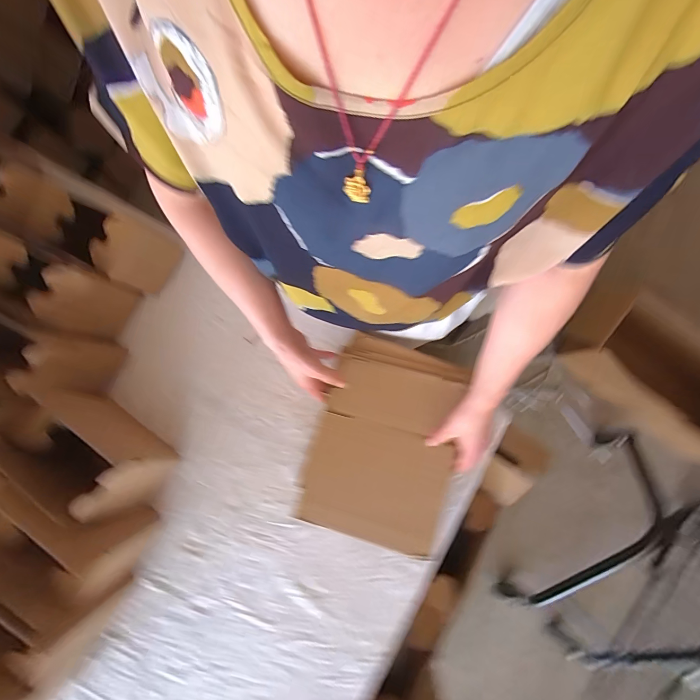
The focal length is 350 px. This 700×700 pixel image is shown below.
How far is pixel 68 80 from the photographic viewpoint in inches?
43.73

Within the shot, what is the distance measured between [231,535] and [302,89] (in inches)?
26.75

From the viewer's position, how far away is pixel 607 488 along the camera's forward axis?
1271mm

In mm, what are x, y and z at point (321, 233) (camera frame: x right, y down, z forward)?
(-23, -93, 282)

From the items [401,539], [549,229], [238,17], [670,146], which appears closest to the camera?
[238,17]

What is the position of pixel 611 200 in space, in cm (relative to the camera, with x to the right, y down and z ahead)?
(18.9, -10.8, 25.3)

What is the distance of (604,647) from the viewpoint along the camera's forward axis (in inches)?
40.55

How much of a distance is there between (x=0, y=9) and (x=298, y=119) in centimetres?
137.0

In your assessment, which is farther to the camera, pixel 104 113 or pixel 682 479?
pixel 682 479

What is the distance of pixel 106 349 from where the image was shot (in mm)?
663

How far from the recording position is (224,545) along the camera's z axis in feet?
2.074

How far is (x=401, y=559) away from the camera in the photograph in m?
0.597

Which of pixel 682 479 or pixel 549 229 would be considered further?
pixel 682 479

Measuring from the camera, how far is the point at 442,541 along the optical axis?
0.603m

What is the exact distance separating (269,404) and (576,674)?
144.7 centimetres

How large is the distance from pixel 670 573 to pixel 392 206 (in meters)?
1.137

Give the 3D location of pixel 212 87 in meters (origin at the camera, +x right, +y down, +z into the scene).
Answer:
(-0.077, -0.147, 0.197)

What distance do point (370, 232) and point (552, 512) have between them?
1.489 metres

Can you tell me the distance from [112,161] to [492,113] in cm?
151.6

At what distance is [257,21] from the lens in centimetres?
16.3

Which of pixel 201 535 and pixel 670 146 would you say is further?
pixel 201 535

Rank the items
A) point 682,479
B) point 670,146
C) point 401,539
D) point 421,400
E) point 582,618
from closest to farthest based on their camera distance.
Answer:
point 670,146 < point 401,539 < point 421,400 < point 582,618 < point 682,479

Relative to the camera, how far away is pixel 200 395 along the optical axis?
66.3 cm
